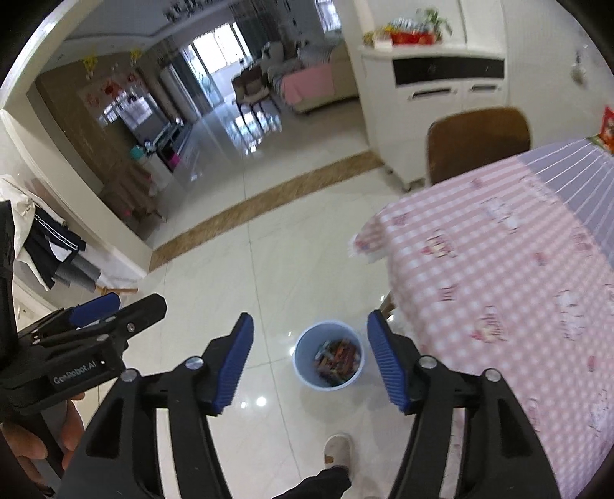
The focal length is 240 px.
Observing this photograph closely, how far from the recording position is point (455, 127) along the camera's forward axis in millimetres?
375

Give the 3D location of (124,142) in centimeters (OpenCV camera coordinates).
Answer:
(-237.0, -145.3, 206.2)

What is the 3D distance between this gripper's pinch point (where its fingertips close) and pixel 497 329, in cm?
25.8

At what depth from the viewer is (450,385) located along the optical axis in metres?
0.061

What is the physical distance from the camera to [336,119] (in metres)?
2.145

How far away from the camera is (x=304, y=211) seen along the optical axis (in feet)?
4.814

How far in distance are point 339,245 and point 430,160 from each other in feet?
2.834

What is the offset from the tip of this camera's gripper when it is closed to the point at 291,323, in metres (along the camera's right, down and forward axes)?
(-0.087, 0.274, 0.942)

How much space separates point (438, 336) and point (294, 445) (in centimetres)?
86.9

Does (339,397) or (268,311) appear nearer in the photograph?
(339,397)

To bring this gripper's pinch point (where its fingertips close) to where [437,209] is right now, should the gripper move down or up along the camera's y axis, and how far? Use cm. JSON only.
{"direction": "up", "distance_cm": 11.2}

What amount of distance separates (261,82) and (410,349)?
128.46 inches

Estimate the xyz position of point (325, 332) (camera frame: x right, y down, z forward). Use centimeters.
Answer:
(5.6, 27.8, 82.7)

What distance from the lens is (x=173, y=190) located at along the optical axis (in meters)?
2.416

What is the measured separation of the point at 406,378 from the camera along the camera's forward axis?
2.77 inches

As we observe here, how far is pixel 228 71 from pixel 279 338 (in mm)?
5691

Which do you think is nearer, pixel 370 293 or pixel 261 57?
pixel 370 293

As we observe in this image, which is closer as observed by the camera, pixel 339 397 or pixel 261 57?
pixel 339 397

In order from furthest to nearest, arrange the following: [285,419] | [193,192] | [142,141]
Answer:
1. [142,141]
2. [193,192]
3. [285,419]

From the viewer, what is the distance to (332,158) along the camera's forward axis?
5.679 feet

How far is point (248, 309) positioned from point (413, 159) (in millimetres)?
1205

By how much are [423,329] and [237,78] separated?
307.6 cm

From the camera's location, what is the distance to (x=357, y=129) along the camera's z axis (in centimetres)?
191.3

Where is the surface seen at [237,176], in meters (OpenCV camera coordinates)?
(-0.663, -0.727, 2.023)

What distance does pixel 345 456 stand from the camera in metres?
0.624

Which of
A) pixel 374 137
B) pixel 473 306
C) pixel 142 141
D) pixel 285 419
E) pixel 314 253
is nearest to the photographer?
pixel 473 306

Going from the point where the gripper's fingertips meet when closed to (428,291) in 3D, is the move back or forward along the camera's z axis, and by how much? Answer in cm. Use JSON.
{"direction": "forward", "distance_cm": 15.1}
